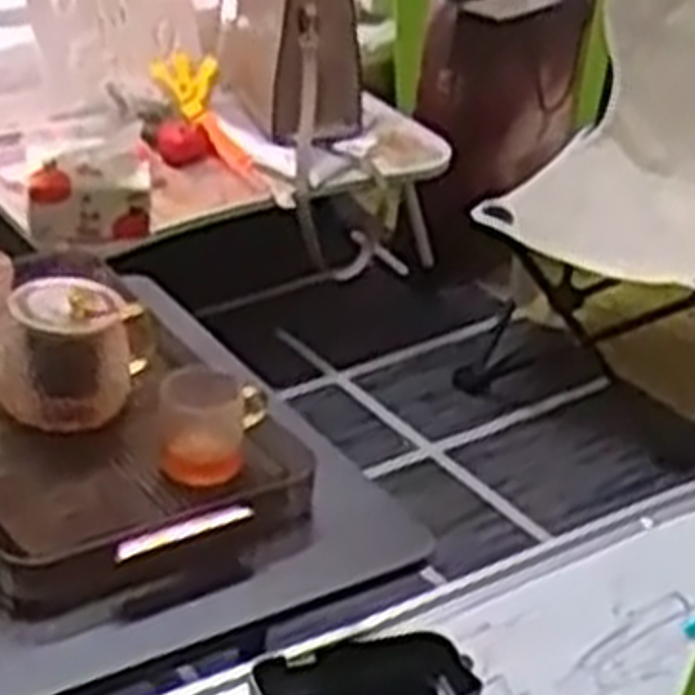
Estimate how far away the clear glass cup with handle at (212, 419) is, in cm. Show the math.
Opposite edges: (207, 365), (207, 489)
True size: about 8.7 cm
Size in the image = 489 - 365 = 124 px
Focal length: about 1500 px
Distance = focal length * true size / size in the image = 1500 * 8.7 / 124 = 105.2 cm
